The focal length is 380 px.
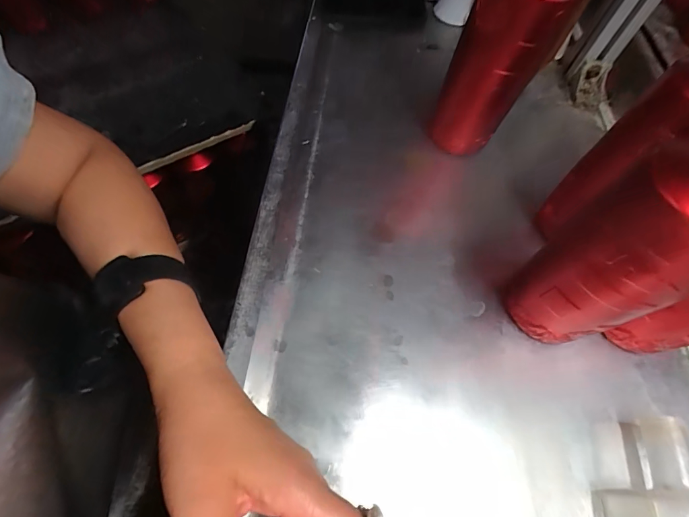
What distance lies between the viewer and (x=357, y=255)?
0.374 metres

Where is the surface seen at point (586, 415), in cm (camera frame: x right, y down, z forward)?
(20.4, 13.2, 34.2)

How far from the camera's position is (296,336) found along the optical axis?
0.326 metres

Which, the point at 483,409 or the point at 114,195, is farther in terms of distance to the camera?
the point at 483,409

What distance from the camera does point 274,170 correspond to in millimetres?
401

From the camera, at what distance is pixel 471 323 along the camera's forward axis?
14.28 inches

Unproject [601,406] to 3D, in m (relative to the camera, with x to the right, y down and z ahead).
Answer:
(0.220, 0.126, 0.348)

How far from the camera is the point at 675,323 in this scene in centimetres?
32.0

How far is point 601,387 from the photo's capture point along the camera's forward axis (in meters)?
0.355

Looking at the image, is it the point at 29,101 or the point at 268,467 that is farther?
the point at 29,101

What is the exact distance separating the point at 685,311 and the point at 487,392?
0.160 metres

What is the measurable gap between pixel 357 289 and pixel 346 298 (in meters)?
0.014

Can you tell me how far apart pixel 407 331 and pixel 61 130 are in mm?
319

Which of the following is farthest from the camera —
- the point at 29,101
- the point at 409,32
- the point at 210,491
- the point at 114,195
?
the point at 409,32

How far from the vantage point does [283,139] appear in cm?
42.3

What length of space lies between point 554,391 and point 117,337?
0.354 meters

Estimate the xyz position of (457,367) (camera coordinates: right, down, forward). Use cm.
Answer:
(9.6, 9.2, 34.0)

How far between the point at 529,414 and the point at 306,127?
0.362 m

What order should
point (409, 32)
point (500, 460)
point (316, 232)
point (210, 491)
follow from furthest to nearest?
1. point (409, 32)
2. point (316, 232)
3. point (500, 460)
4. point (210, 491)

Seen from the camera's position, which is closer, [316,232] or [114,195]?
[114,195]

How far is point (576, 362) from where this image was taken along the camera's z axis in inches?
14.28

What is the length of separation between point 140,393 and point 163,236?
4.94 inches

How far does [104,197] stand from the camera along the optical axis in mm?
265
